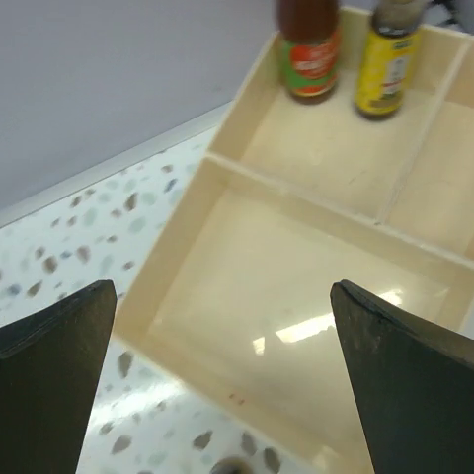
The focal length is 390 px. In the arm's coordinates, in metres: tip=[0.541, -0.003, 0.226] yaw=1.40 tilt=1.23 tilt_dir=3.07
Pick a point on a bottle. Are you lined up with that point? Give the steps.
Bottle: pixel (308, 22)
Spot straight below the gripper: (284, 340)
Error right in the picture ≈ 0.043 m
Error up in the picture ≈ 0.225 m
Picture right, in the arm's axes = (cos(yaw), sin(yaw)) = (cos(1.40), sin(1.40)) = (0.170, 0.985)
Picture up, in the arm's axes = (-sin(yaw), cos(yaw)) = (-0.985, 0.170)
Move = error right × picture right + error up × picture up = 0.043 × (0.170, 0.985) + 0.225 × (-0.985, 0.170) = (-0.214, 0.081) m
Target = tip + move = (0.541, -0.003) + (-0.214, 0.081) = (0.327, 0.078) m
Length of the move = √((-0.214)² + 0.081²) = 0.229 m
Lined up (within 0.02 m)? 0.229 ≥ 0.02, so no
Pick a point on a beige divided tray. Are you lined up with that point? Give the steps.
Beige divided tray: pixel (306, 197)
Spot straight below the gripper: (284, 340)
Error right in the picture ≈ 0.030 m
Error up in the picture ≈ 0.097 m
Picture right, in the arm's axes = (cos(yaw), sin(yaw)) = (cos(1.40), sin(1.40)) = (0.170, 0.985)
Picture up, in the arm's axes = (-sin(yaw), cos(yaw)) = (-0.985, 0.170)
Move = error right × picture right + error up × picture up = 0.030 × (0.170, 0.985) + 0.097 × (-0.985, 0.170) = (-0.090, 0.046) m
Target = tip + move = (0.541, -0.003) + (-0.090, 0.046) = (0.451, 0.043) m
Length of the move = √((-0.090)² + 0.046²) = 0.101 m
Lined up (within 0.02 m)? 0.101 ≥ 0.02, so no
